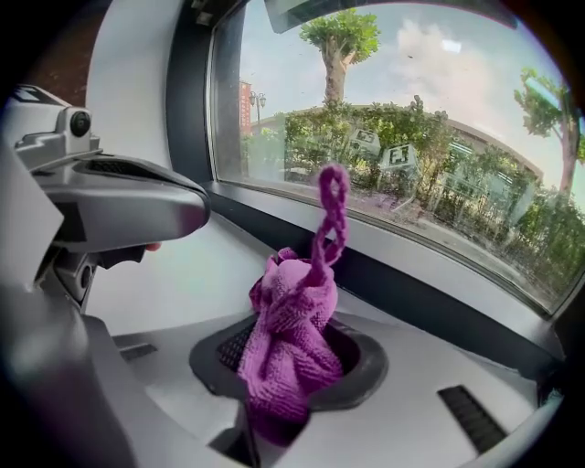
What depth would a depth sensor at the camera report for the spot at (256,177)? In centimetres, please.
Depth: 30.6 cm.
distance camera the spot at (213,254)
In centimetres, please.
It's about 18.5 cm away.
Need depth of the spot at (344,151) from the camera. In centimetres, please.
Estimated at 16.5 cm.
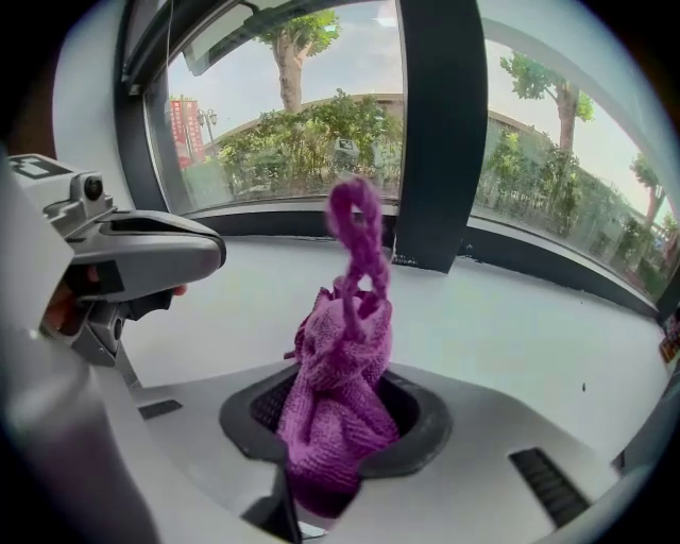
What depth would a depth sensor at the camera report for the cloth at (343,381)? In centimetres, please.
Depth: 6.4 cm.
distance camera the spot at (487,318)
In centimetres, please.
It's about 12.9 cm away.
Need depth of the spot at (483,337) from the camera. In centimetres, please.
Estimated at 11.4 cm.
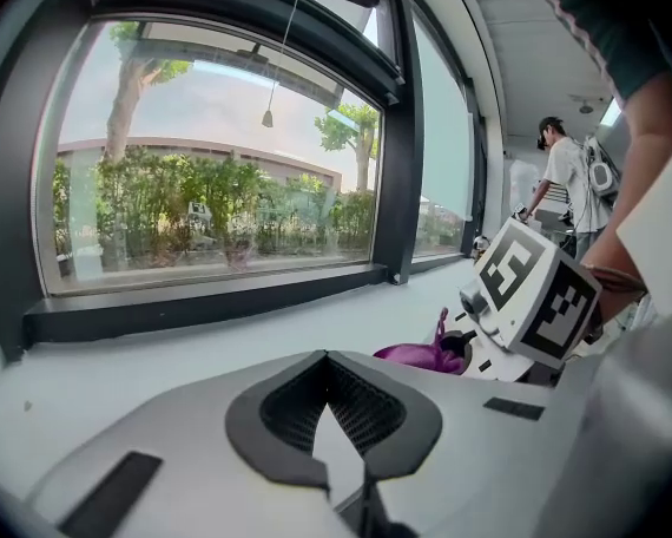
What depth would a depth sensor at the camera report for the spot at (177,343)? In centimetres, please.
Depth: 18.9 cm.
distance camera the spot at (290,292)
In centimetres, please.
It's about 34.6 cm away.
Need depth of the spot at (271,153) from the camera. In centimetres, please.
Estimated at 33.5 cm.
